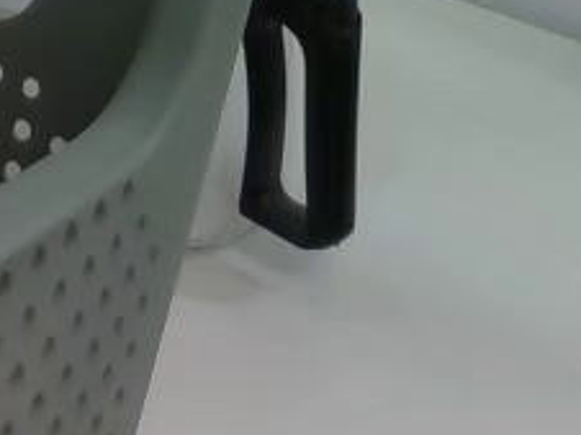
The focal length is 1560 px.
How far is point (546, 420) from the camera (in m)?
0.50
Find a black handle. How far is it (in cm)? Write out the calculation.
Location: (304, 1)
Endpoints: (249, 83), (359, 86)
Size in pixels = √((359 - 249)² + (86 - 83)²) = 110 px
True size ≈ 3.9 cm
Distance = focal length · true size / size in pixels = 1560 · 3.9 / 110 = 55.3 cm
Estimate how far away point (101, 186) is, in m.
0.22
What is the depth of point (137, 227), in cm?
27.2
